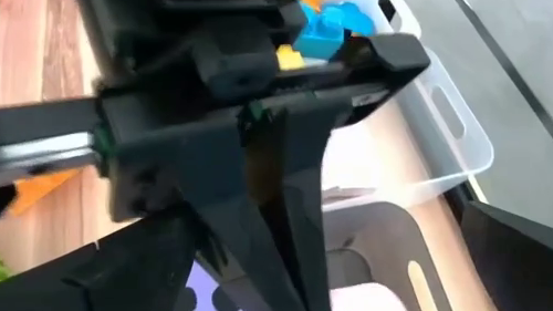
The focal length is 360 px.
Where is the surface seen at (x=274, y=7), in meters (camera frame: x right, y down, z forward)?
(0.000, -0.046, 0.112)

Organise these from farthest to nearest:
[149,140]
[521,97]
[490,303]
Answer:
[521,97] > [490,303] > [149,140]

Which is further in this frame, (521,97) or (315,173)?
(521,97)

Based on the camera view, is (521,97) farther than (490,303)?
Yes

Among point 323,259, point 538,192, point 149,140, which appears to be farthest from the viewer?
point 538,192

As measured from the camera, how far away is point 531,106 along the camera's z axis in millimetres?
1650

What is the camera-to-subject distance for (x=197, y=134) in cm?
8.8

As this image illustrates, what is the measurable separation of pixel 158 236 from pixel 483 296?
323 mm

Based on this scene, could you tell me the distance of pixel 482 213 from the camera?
3.70 inches

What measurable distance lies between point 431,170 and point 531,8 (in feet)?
7.88

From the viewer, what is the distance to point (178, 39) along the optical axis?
0.10 metres

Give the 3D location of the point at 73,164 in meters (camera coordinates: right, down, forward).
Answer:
(-0.053, 0.002, 0.098)

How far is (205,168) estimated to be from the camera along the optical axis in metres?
0.09

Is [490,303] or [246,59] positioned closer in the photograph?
[246,59]

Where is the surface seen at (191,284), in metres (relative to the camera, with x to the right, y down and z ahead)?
(-0.047, 0.072, 0.204)

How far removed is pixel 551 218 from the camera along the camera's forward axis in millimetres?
1350

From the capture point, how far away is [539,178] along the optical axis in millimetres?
1439

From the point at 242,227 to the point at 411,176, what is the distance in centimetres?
29.5

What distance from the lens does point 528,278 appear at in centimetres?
7.7

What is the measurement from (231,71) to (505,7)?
2.54 m

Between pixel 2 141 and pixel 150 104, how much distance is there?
3.5cm

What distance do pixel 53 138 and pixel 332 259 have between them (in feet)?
0.81

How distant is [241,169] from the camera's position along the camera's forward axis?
0.10 meters
